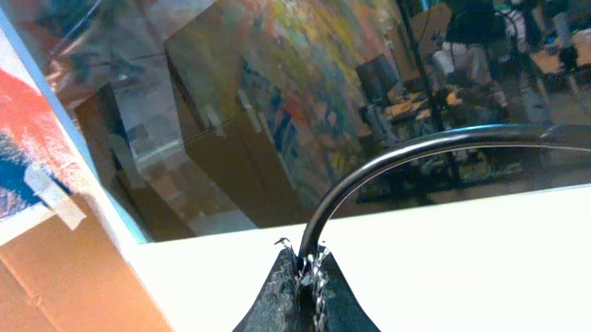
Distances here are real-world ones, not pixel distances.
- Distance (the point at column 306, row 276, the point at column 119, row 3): 889 mm.
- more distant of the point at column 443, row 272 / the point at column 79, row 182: The point at column 79, row 182.
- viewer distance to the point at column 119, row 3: 745 mm.
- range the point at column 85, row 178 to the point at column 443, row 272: 963 mm.
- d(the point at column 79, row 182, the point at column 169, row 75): 443 mm.
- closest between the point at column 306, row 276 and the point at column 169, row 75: The point at column 306, row 276.
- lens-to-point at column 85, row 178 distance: 930 mm.
